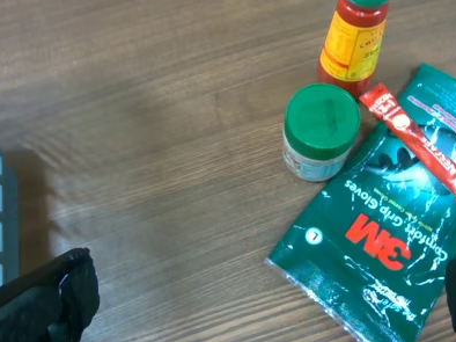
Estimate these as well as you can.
With y measured upward from the image's bottom edge, is the y of the bottle @ (347, 63) less than the y of the green lid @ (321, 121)?
Options: yes | no
Answer: no
Hand placement for shoving the green pouch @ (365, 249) away from the gripper: right or left side of it, from the camera's view?
Options: left | right
Answer: left
Which side of centre would the green lid appear on in a copy of this photo wrongly mirrored left-to-right twice, right or left?
Options: right | left
Answer: right
